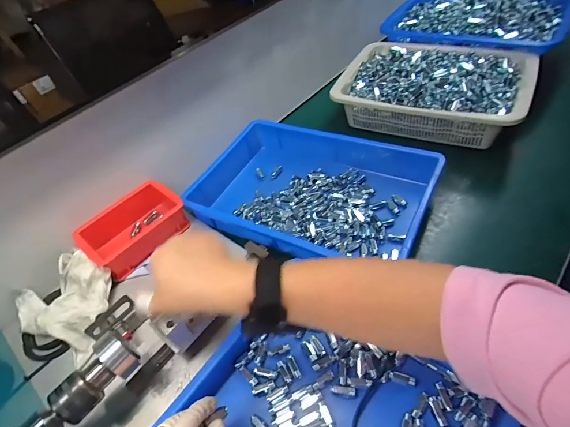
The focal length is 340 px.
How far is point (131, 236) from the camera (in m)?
0.513
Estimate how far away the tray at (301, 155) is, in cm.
58.0
